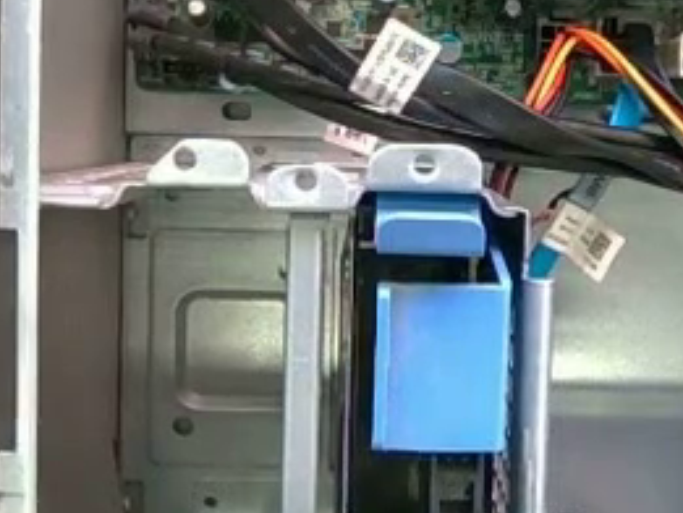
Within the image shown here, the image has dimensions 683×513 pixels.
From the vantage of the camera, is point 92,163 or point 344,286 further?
point 92,163

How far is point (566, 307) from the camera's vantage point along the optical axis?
32.0 cm

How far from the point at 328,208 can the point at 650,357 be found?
19.5 centimetres

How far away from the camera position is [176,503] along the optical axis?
1.063ft

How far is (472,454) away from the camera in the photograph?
0.17 m

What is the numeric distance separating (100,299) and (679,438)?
0.18 m

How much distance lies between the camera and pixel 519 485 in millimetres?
169

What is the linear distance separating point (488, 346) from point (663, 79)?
12.0 centimetres

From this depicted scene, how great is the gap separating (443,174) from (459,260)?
15 millimetres

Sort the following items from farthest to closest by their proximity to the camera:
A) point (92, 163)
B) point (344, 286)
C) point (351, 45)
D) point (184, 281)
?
point (184, 281) > point (351, 45) > point (92, 163) > point (344, 286)

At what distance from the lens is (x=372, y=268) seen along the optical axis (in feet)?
0.54

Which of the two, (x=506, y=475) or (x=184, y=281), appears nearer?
(x=506, y=475)

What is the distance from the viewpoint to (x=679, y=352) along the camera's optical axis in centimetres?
32.1

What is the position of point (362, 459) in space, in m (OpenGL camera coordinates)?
(0.004, -0.032, -0.168)

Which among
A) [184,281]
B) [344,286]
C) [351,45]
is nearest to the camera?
[344,286]

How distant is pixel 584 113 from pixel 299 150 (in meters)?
0.08

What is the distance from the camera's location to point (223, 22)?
279mm

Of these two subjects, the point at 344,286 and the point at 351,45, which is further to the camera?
the point at 351,45

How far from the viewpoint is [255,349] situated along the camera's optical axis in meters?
0.32

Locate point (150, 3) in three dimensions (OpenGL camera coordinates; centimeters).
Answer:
(-5.3, 7.0, -28.6)

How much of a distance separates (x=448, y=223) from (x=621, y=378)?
186mm

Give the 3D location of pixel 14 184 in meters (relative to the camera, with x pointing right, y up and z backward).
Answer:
(-0.046, 0.010, -0.150)

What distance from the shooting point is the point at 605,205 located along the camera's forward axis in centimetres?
31.6
